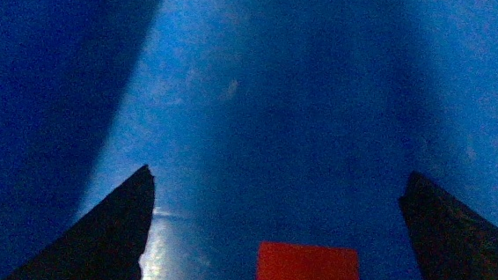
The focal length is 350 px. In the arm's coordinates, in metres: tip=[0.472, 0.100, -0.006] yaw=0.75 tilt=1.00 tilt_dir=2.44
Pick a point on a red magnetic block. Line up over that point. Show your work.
Red magnetic block: pixel (295, 273)
Spot straight below the gripper: (296, 223)
Error right in the image ≈ 0.002 m
Error up in the image ≈ -0.024 m
Image right, in the arm's axes = (cos(yaw), sin(yaw)) = (cos(0.75), sin(0.75)) = (0.732, 0.682)
Image up, in the arm's axes = (-sin(yaw), cos(yaw)) = (-0.682, 0.732)
Move = error right × image right + error up × image up = 0.002 × (0.732, 0.682) + (-0.024) × (-0.682, 0.732) = (0.018, -0.016) m
Target = tip + move = (0.472, 0.100) + (0.018, -0.016) = (0.490, 0.084) m
Distance to move = √(0.018² + (-0.016)²) = 0.024 m
Lined up already (within 0.02 m)? 0.024 ≥ 0.02, so no
